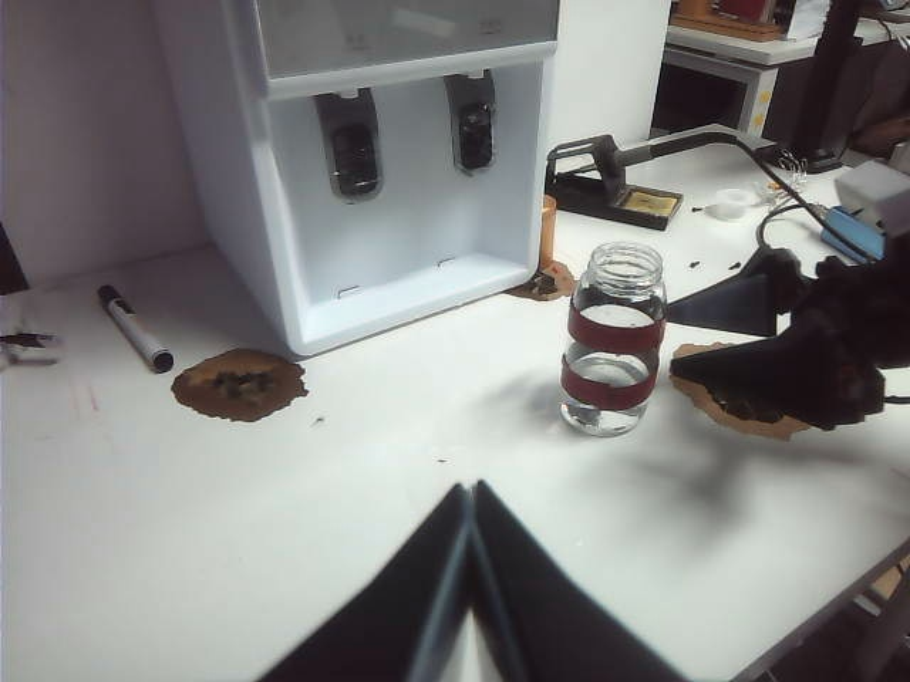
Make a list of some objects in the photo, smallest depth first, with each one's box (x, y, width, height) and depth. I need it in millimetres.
- clear glass jar: [560, 243, 107, 193]; 403 mm
- brown cork coaster: [670, 342, 142, 98]; 468 mm
- white dispenser box: [156, 0, 403, 355]; 473 mm
- brown cork coaster: [172, 350, 137, 72]; 511 mm
- blue electronic device: [822, 206, 62, 57]; 636 mm
- brown cork coaster: [506, 261, 70, 40]; 638 mm

